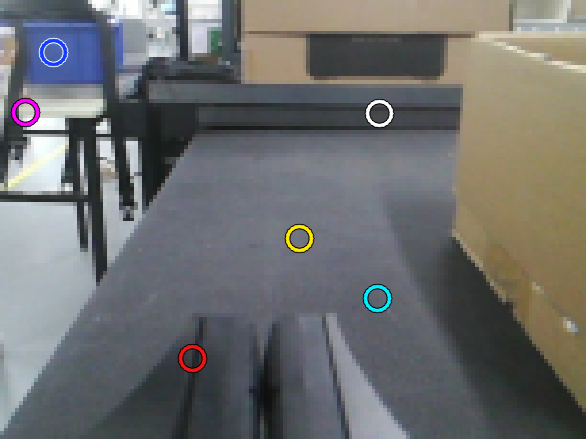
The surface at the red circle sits 9.0 centimetres from the camera.
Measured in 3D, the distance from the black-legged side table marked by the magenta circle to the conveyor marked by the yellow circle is 108.1 centimetres.
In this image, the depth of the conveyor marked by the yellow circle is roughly 58.9 centimetres.
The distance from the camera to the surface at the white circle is 105.2 centimetres.
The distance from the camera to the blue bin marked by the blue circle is 150.3 centimetres.
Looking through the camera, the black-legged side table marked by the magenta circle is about 137.7 centimetres away.
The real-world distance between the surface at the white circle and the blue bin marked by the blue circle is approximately 97.3 centimetres.
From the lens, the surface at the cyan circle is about 47.7 centimetres away.
